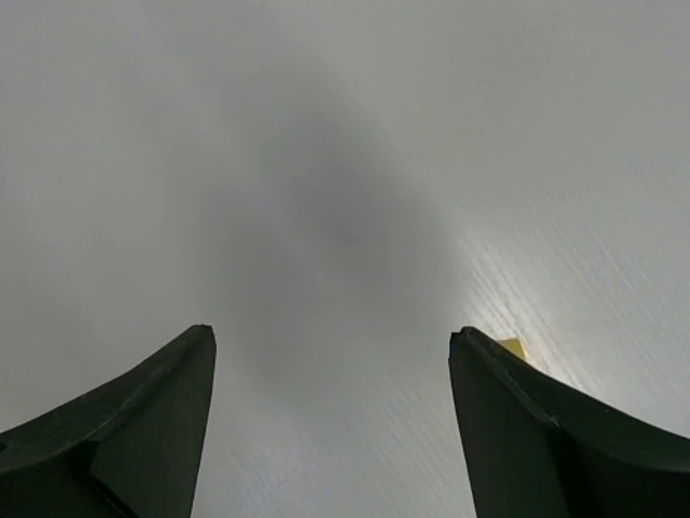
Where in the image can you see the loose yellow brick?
(511,348)

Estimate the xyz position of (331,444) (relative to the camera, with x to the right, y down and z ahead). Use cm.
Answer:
(-0.8, 10.4, 32.9)

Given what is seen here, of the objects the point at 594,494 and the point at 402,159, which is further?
the point at 402,159

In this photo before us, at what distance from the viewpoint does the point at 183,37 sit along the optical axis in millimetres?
343

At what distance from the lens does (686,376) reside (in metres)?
0.305

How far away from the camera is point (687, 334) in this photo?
0.305 meters

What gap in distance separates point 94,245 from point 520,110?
0.850ft

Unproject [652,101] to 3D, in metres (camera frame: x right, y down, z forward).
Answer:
(0.163, -0.084, 0.308)

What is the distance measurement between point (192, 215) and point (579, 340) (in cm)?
22.8

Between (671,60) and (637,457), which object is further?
(671,60)

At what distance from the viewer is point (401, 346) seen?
1.066 ft

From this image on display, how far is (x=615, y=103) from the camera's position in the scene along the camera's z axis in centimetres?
31.0

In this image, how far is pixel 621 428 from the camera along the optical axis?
83 mm

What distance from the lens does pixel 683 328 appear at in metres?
0.305

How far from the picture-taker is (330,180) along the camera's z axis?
1.085 ft

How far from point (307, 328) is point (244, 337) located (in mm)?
38

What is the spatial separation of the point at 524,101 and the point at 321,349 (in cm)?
17.7

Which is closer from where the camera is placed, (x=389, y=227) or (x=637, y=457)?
(x=637, y=457)
